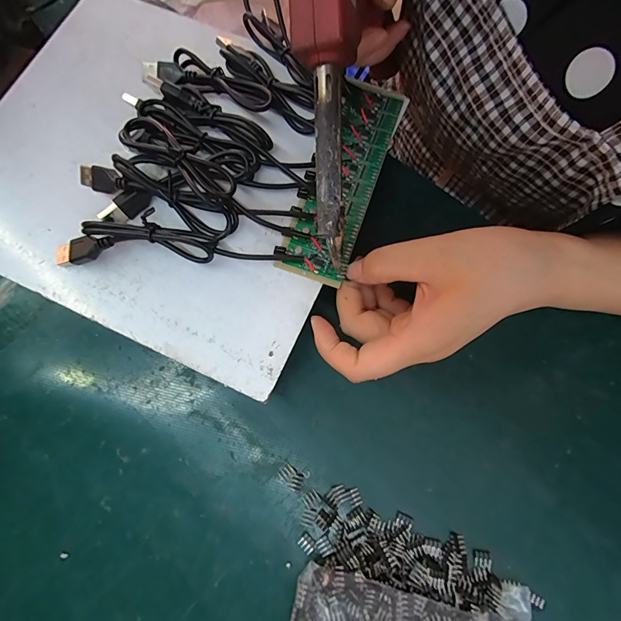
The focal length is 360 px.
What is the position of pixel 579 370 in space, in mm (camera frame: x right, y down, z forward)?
(170, 38, 226)

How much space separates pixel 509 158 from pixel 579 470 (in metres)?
0.191

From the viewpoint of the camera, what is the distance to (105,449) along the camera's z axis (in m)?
0.224

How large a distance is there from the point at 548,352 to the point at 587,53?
0.530 feet

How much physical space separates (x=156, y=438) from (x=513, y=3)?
31.4 cm

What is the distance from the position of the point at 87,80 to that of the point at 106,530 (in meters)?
0.296

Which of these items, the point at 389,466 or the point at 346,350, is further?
the point at 389,466

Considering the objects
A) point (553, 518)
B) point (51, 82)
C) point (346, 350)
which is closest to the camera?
point (346, 350)

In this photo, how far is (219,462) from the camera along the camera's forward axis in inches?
8.69

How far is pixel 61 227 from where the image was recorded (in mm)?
221

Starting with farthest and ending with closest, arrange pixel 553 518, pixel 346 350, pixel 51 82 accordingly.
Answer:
pixel 51 82 > pixel 553 518 > pixel 346 350

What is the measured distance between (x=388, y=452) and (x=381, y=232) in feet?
0.515

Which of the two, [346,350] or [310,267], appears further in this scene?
[310,267]

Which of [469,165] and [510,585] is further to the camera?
[469,165]

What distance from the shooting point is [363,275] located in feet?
0.647

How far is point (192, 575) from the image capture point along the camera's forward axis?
20.6cm

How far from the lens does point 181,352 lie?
7.97 inches

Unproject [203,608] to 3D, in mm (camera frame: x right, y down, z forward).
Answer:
(-60, 169, 202)

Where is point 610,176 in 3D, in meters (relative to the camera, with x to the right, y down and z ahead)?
(0.146, -0.065, 0.174)

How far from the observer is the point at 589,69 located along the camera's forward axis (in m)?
0.165

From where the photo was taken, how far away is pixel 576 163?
0.607ft

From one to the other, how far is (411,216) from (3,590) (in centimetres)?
35.0

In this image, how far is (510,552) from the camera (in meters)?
0.204
